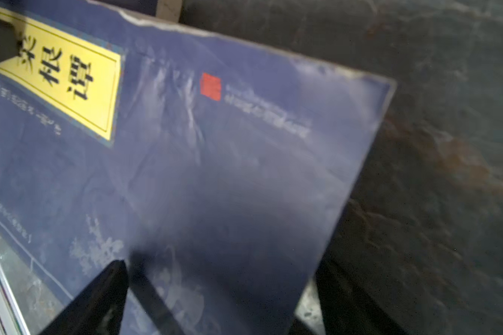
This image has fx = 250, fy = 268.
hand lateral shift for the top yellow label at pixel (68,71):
left 6 cm
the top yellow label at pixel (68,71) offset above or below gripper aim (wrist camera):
up 6 cm
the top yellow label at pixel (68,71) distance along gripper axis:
4 cm
